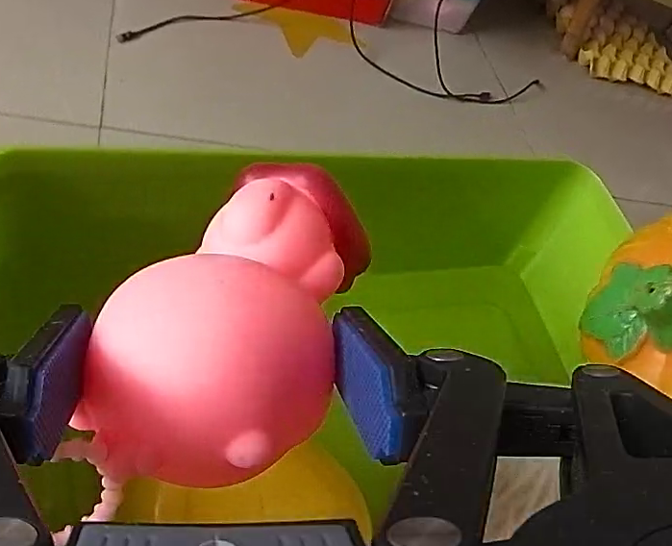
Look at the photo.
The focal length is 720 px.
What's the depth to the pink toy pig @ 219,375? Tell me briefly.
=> The range from the camera to the pink toy pig @ 219,375 is 11.7 centimetres.
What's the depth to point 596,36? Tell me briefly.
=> The range from the camera to point 596,36 is 120.0 centimetres.
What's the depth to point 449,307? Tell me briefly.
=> The range from the camera to point 449,307 is 30.6 centimetres.
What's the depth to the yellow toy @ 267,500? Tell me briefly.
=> The range from the camera to the yellow toy @ 267,500 is 18.8 centimetres.
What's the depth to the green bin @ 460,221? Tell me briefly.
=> The range from the camera to the green bin @ 460,221 is 29.1 centimetres.
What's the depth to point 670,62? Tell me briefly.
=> The range from the camera to point 670,62 is 127.7 centimetres.
